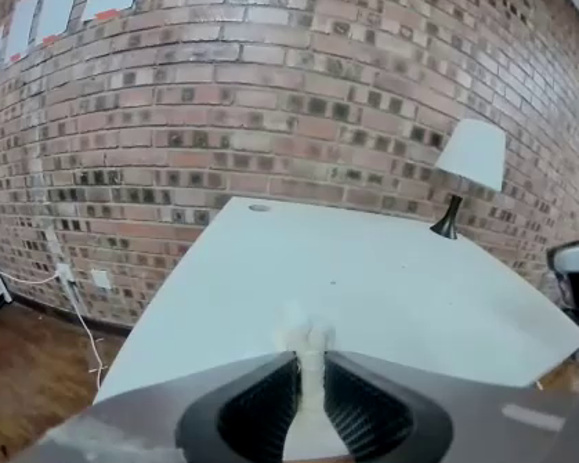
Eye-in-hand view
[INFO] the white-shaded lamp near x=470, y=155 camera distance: 17.1 inches
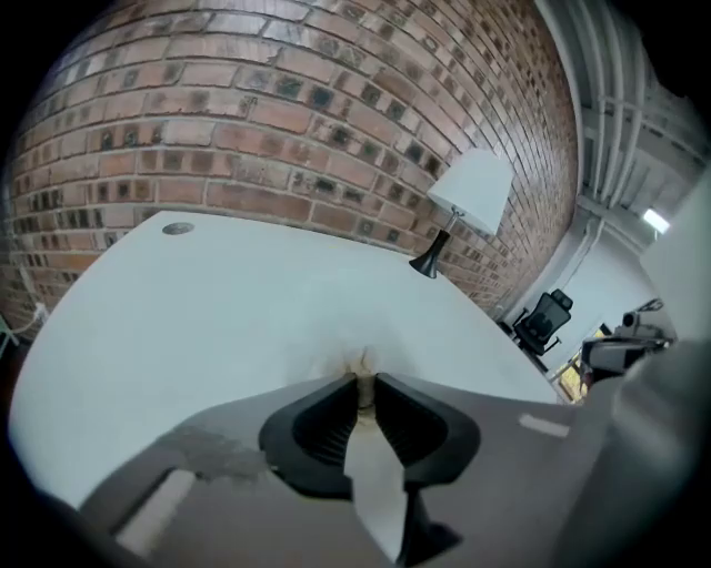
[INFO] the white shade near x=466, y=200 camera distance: 12.2 inches
